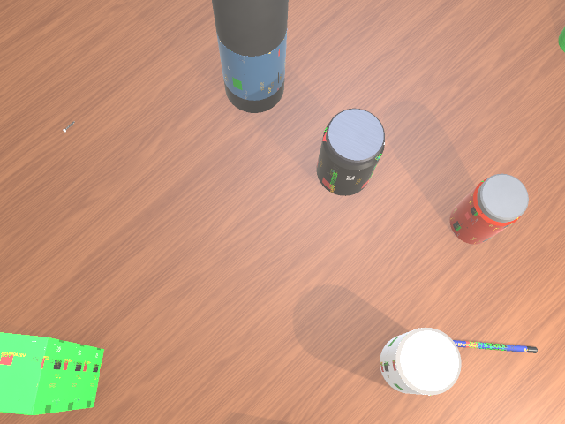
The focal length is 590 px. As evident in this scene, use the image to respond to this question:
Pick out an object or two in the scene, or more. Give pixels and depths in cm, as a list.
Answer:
- jar (350,151): 70.8 cm
- box (47,374): 57.7 cm
- pen (496,346): 76.6 cm

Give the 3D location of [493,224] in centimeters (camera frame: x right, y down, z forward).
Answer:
(25.6, 1.5, 71.3)

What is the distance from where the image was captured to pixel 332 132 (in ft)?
2.345

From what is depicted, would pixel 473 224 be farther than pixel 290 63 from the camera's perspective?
No

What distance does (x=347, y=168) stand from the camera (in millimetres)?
722

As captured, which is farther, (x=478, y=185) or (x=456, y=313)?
(x=456, y=313)

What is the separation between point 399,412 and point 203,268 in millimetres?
314

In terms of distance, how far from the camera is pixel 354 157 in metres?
0.706

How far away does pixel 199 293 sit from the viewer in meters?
0.786

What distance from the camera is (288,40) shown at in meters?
0.896

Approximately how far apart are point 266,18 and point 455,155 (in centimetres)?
36.1

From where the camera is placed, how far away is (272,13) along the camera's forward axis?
2.111 ft

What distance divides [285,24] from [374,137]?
171 mm

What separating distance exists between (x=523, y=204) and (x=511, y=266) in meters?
0.137

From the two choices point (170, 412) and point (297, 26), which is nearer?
point (170, 412)

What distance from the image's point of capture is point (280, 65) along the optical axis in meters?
0.770

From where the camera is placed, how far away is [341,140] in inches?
28.03

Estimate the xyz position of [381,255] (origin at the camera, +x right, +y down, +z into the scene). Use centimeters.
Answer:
(13.6, 6.0, 80.5)
